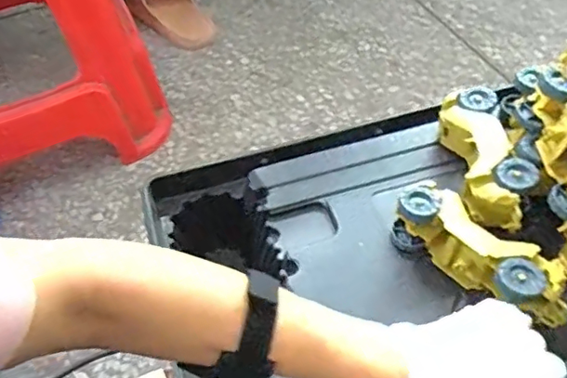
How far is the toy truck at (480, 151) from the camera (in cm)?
60.3
